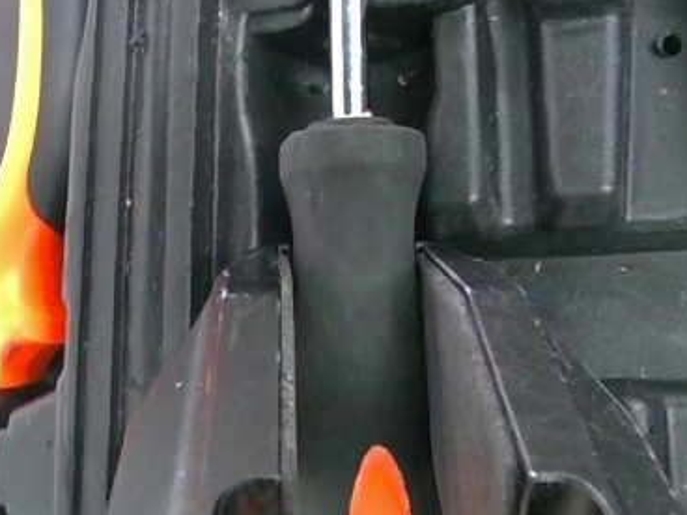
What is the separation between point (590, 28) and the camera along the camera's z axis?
91 millimetres

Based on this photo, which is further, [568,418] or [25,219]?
[25,219]

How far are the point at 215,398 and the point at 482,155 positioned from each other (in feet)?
0.15

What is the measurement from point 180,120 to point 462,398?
51 millimetres

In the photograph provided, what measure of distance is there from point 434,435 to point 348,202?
3.0 cm

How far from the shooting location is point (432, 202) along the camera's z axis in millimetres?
97

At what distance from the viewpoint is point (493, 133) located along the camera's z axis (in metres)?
0.10

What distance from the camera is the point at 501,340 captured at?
0.08 metres

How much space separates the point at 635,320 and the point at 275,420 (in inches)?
2.06

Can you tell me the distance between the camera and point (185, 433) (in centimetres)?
6.5

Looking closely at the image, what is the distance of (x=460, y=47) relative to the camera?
0.315 feet

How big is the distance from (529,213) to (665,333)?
0.87 inches

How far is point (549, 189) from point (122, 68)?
5.9cm

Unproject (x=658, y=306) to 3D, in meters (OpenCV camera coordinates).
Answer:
(0.039, 0.006, 0.094)

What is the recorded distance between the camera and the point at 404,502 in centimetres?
8.6

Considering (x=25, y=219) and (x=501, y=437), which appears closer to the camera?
(x=501, y=437)

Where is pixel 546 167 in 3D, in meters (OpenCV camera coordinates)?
(0.025, -0.011, 0.092)

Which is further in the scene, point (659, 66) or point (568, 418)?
point (659, 66)

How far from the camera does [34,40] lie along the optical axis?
10.7 cm

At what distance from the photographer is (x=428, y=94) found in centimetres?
10.1

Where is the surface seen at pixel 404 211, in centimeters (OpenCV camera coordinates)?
(0.7, -0.6, 9.2)
